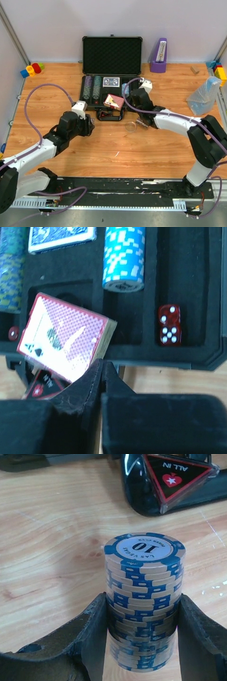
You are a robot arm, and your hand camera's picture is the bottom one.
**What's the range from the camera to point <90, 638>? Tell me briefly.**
It's roughly 8.9 cm from the lens.

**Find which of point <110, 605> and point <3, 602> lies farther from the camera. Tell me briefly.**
It would be point <3, 602>.

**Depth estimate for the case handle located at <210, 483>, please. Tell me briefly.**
Estimated at 20.5 cm.

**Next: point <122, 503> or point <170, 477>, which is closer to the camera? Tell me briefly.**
The nearer one is point <170, 477>.

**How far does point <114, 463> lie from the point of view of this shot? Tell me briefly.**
Close to 22.4 cm.

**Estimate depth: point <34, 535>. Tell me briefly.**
The depth is 21.1 cm.

